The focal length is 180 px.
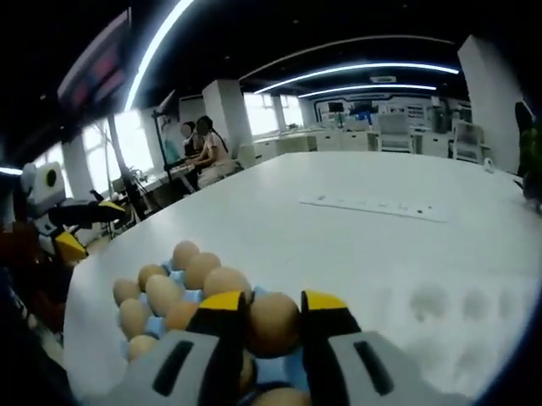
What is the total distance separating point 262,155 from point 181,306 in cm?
335.2

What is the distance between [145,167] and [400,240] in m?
4.542

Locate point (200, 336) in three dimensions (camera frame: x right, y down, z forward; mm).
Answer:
(-29, 50, 53)

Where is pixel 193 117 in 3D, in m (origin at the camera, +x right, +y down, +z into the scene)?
(-2.180, -2.494, 4.050)

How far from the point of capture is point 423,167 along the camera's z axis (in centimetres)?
41.2

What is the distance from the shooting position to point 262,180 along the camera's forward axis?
22.95 inches

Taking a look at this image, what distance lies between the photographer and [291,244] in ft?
0.803

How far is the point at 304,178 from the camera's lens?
504 millimetres

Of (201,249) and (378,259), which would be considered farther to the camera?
(201,249)

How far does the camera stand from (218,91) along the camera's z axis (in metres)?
3.343

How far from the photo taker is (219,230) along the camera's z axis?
32.7 centimetres

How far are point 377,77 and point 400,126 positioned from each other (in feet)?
14.214

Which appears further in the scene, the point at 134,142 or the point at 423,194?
the point at 134,142

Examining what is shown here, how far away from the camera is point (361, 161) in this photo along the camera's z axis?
572mm

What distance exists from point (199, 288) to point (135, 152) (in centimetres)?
445.0

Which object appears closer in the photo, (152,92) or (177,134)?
(177,134)

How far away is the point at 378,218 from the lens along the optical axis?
0.819 feet
